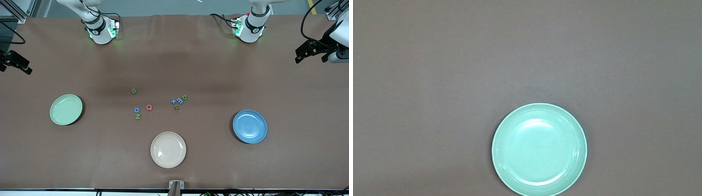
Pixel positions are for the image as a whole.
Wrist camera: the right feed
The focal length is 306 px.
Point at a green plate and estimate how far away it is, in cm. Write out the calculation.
Position in the image: (539, 151)
Edge pixels: (491, 150), (587, 150)
Span in the image = 587 − 491 = 96 px
Actual span ≈ 20.1 cm
Depth = focal length × actual span / span in the image = 306 × 20.1 / 96 = 64.1 cm
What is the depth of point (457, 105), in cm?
64.5
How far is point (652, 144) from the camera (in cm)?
65.3
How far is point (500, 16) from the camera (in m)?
0.635
